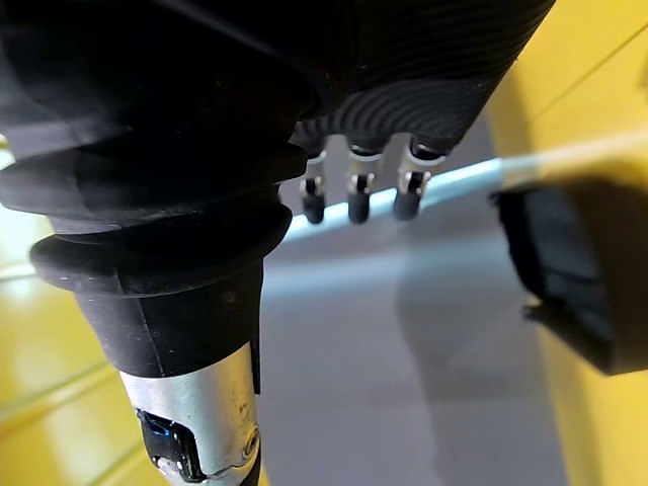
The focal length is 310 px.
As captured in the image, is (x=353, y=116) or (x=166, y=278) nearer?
(x=166, y=278)

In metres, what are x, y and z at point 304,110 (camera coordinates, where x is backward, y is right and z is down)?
(-0.070, -0.002, -0.033)

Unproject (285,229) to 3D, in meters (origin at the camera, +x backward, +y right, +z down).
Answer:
(-0.078, -0.008, -0.007)

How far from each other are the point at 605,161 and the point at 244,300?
230mm

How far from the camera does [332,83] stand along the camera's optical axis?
63mm

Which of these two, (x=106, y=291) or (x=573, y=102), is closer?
(x=106, y=291)

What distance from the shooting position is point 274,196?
0.249ft

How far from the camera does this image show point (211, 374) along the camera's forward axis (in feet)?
0.279

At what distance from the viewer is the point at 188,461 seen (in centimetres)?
9.3

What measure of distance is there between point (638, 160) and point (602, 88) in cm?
4.7

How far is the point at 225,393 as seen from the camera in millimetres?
90

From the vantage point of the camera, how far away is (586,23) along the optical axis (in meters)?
0.179

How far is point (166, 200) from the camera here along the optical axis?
53mm

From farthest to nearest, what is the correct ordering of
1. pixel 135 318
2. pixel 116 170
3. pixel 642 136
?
pixel 642 136 > pixel 135 318 > pixel 116 170

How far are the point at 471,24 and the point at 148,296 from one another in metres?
0.092

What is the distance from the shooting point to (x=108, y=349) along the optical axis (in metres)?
0.078

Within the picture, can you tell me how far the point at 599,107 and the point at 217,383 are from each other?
24.9 centimetres

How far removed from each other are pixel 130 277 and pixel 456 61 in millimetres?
90

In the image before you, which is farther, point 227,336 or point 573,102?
point 573,102

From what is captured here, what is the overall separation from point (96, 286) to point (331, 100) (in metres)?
0.063

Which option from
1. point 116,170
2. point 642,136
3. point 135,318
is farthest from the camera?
point 642,136

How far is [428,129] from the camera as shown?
0.108m

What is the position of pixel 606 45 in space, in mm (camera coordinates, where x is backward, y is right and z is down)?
(-164, 162, -117)
